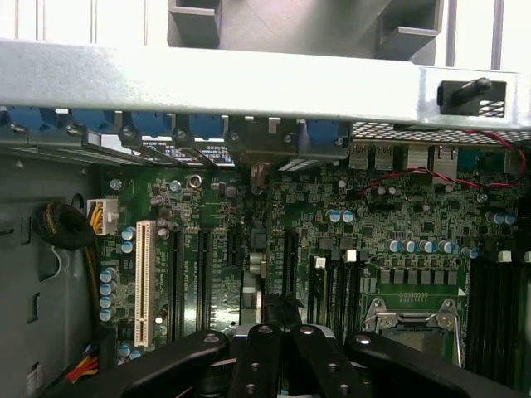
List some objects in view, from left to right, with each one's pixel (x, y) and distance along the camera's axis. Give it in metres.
blue plastic clip: [30, 118], 0.111 m
black cable bundle: [60, 225], 0.171 m
blue plastic clip: [98, 121], 0.113 m
blue capacitor: [108, 274], 0.225 m
blue capacitor: [124, 350], 0.228 m
blue capacitor: [129, 233], 0.226 m
white PCI slot: [146, 230], 0.220 m
blue plastic clip: [154, 124], 0.115 m
black RAM slot: [176, 303], 0.234 m
black RAM slot: [205, 254], 0.234 m
blue plastic clip: [205, 127], 0.117 m
black RAM slot: [234, 252], 0.230 m
black RAM slot: [291, 238], 0.235 m
blue capacitor: [334, 216], 0.235 m
blue capacitor: [348, 216], 0.234 m
blue capacitor: [393, 245], 0.237 m
green computer motherboard: [406, 260], 0.243 m
blue capacitor: [410, 246], 0.238 m
blue capacitor: [445, 246], 0.239 m
blue capacitor: [510, 218], 0.243 m

